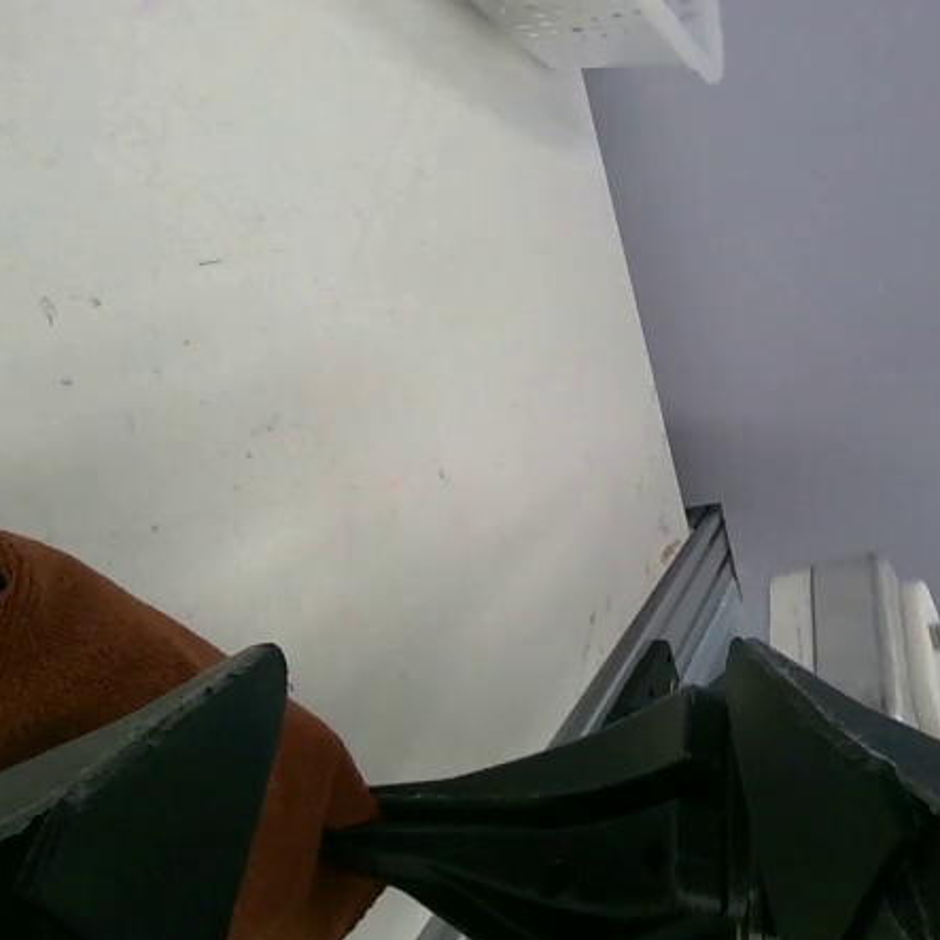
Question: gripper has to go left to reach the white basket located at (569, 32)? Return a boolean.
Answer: False

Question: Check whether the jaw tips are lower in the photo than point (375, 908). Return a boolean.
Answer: False

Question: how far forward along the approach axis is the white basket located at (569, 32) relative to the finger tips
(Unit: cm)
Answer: 43.0 centimeters

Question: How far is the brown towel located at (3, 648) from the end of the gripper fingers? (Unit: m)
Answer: 0.097 meters

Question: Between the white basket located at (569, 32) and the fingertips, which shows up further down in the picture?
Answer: The fingertips

